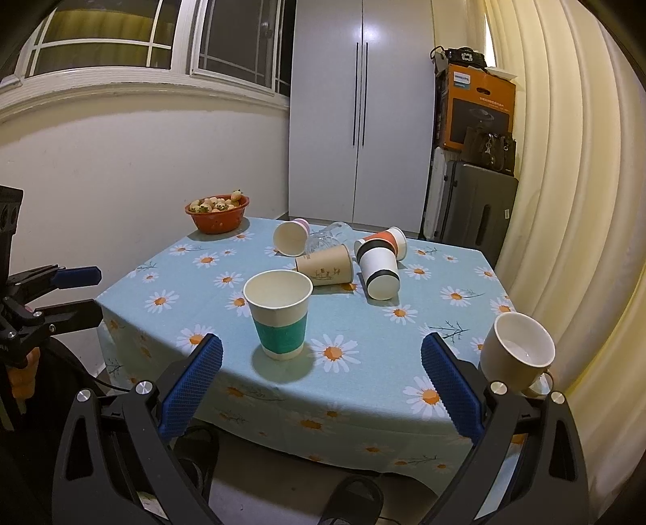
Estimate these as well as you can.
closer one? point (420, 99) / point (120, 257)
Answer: point (120, 257)
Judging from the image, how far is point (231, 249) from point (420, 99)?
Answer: about 153.8cm
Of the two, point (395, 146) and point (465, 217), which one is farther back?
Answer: point (395, 146)
